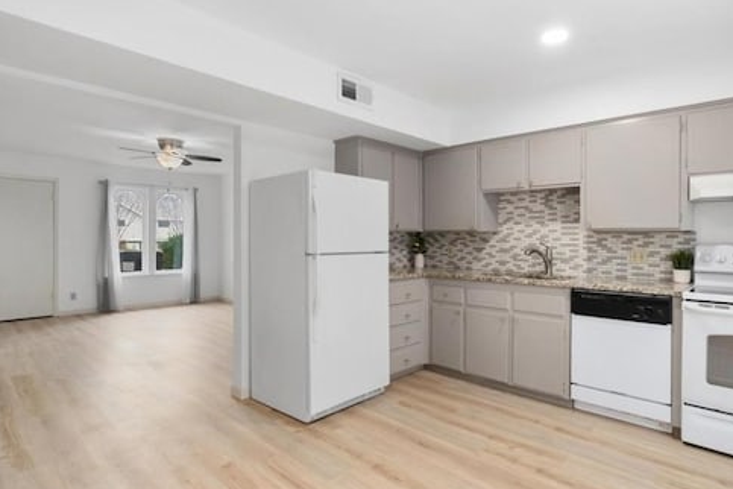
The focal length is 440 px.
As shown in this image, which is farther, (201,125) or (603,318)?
(201,125)

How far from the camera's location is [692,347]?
2599mm

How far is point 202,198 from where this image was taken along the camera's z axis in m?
8.57

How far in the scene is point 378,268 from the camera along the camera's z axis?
3547 millimetres

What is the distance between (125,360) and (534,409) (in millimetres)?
4003

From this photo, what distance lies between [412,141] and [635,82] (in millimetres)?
1873

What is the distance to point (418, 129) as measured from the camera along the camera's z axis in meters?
3.96

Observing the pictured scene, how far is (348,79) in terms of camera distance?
10.9ft

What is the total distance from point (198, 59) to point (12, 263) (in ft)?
19.8

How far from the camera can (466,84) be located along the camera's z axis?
11.6ft

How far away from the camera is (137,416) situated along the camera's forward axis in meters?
3.27

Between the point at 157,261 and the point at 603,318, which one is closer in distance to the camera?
the point at 603,318

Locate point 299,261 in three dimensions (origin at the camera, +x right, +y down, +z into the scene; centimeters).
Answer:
(-45, 12, 313)

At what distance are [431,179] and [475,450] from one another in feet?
8.74

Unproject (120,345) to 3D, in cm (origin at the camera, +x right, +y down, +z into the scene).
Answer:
(-281, 116, 534)

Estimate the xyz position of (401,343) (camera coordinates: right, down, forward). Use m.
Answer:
(0.33, 0.90, 3.98)

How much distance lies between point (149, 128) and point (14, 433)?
312 centimetres

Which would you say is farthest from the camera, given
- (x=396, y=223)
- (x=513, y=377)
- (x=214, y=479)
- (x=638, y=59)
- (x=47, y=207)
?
(x=47, y=207)

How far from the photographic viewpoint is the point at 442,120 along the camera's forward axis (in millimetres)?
4226

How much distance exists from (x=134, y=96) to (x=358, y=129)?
64.4 inches

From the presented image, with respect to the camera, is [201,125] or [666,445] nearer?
[666,445]

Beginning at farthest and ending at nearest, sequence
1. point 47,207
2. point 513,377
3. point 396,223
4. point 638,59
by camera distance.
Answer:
point 47,207 > point 396,223 > point 513,377 > point 638,59

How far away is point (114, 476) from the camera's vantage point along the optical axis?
248cm
